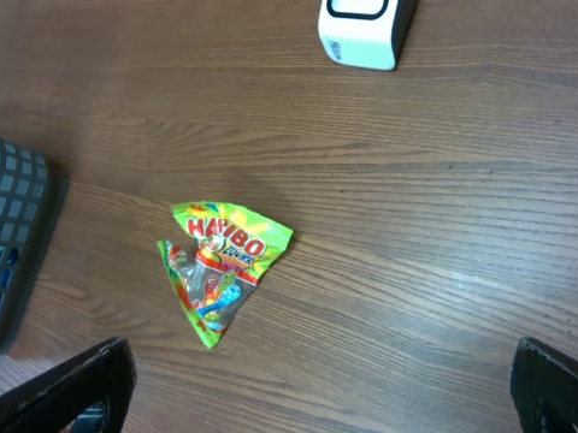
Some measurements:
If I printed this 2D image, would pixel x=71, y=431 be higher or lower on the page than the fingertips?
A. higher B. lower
B
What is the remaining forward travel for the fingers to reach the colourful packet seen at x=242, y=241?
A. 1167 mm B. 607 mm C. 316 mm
C
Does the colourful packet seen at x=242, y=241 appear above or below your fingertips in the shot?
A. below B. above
B
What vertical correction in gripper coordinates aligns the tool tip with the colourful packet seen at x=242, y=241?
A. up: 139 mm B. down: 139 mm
B
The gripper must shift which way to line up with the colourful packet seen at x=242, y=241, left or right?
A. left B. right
A
